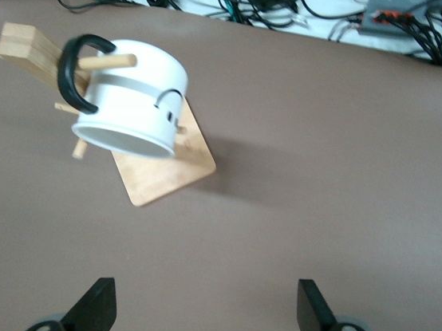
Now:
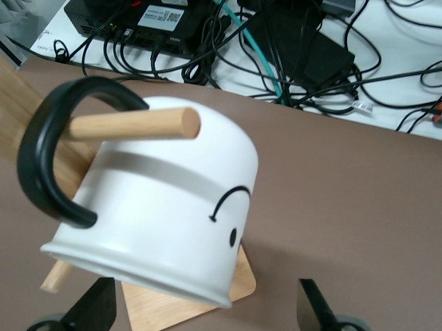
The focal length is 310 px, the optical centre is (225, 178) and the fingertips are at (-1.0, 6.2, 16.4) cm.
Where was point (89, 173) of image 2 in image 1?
[89, 87]
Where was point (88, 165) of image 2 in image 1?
[87, 83]
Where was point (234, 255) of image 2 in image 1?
[172, 126]
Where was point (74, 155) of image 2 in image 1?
[79, 78]
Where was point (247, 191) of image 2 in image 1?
[178, 92]
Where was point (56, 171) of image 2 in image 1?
[76, 86]
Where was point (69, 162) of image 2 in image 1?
[77, 82]
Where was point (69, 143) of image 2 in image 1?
[76, 72]
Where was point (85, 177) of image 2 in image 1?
[87, 89]
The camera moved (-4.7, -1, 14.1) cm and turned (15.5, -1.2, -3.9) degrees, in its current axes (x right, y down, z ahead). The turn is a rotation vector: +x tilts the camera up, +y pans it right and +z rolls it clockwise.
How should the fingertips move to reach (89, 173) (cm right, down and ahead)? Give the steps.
In image 1: (89, 87)
Lens distortion: small, but there's too little parallax to triangulate reliably
Depth: about 14.4 cm
Right of the camera = (x - centre x) * depth / focal length = (89 - 225) * 14.4 / 310 = -6.3 cm
Down from the camera = (y - centre y) * depth / focal length = (173 - 178) * 14.4 / 310 = -0.2 cm
From the fingertips = (right, down, depth) - fingertips = (-6.3, -0.2, 14.4) - (-1.0, 6.2, 16.4) = (-5.3, -6.4, -2.0) cm
Would closing now pinch that exact spot? no
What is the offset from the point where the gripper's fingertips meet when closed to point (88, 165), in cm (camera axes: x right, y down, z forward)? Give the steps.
In image 1: (87, 83)
Lens distortion: small, but there's too little parallax to triangulate reliably
Depth: about 16.1 cm
Right of the camera = (x - centre x) * depth / focal length = (88 - 225) * 16.1 / 310 = -7.1 cm
Down from the camera = (y - centre y) * depth / focal length = (165 - 178) * 16.1 / 310 = -0.7 cm
From the fingertips = (right, down, depth) - fingertips = (-7.1, -0.7, 16.1) - (-1.0, 6.2, 16.4) = (-6.1, -6.9, -0.3) cm
Would closing now pinch that exact spot? no
